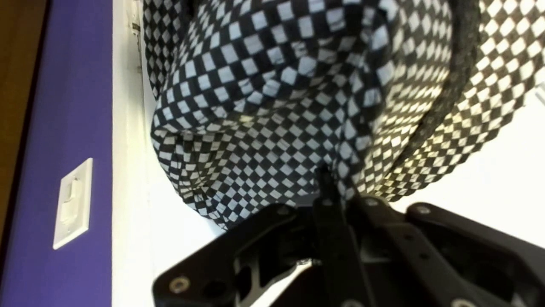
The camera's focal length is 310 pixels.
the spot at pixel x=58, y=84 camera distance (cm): 68.8
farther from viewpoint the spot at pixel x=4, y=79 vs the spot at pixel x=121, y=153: spot at pixel x=4, y=79
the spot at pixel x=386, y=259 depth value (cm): 9.6
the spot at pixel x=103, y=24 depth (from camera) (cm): 66.0
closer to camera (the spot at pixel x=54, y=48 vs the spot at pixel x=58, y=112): spot at pixel x=58, y=112
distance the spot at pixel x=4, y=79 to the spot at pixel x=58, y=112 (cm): 19.0
